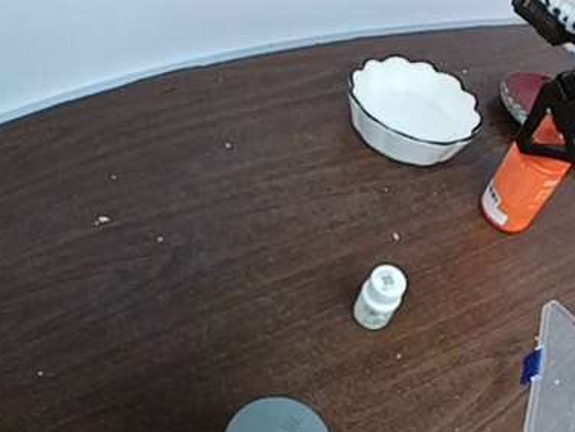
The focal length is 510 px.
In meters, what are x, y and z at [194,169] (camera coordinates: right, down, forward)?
(-0.084, -0.043, 0.466)

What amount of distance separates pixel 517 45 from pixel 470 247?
17.07 inches

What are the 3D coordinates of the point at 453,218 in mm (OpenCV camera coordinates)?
(155, 0, 465)

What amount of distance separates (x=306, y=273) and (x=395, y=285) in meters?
0.08

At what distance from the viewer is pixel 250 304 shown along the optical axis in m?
0.39

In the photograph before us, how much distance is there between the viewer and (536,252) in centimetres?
45.3

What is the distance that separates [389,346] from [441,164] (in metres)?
0.22

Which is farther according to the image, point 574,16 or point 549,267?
point 549,267

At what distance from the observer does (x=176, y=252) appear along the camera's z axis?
408 mm

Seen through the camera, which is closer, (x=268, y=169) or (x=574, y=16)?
(x=574, y=16)

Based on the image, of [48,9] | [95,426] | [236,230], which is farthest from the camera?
[48,9]

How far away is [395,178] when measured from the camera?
0.49m

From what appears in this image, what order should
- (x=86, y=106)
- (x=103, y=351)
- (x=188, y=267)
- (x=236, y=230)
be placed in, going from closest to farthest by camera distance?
(x=103, y=351) < (x=188, y=267) < (x=236, y=230) < (x=86, y=106)

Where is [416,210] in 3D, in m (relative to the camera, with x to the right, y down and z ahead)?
(0.119, -0.006, 0.465)

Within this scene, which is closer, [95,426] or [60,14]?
[95,426]

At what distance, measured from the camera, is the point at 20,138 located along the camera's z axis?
473 millimetres

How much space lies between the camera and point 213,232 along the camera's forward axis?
424 mm

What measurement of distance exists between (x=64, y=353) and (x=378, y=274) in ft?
0.77

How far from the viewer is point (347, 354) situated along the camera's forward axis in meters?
0.37

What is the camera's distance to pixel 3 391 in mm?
317

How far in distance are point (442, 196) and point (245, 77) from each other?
0.823ft

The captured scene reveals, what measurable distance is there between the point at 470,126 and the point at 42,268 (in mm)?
421

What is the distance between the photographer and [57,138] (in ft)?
1.56
